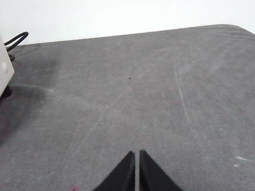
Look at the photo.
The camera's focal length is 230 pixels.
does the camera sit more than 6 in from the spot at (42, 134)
Yes

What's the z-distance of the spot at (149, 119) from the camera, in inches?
Approximately 13.3 in

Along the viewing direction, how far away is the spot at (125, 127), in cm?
Approximately 32.5 cm

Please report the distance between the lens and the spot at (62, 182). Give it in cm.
Approximately 25.3 cm

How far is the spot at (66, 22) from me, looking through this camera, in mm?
Approximately 656 mm

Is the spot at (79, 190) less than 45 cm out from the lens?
Yes

